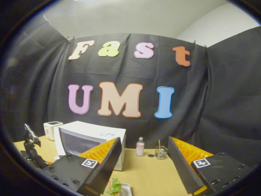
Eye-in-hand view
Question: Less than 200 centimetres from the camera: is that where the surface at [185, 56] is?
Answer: Yes.

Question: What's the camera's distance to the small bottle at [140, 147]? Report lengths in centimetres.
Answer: It's 64.2 centimetres away.

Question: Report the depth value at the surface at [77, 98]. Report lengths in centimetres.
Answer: Depth: 80.4 centimetres.

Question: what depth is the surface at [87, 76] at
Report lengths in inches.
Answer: Depth: 32.4 inches.

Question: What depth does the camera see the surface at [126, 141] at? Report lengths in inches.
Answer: Somewhere near 30.3 inches.

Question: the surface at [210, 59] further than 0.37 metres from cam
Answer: Yes.

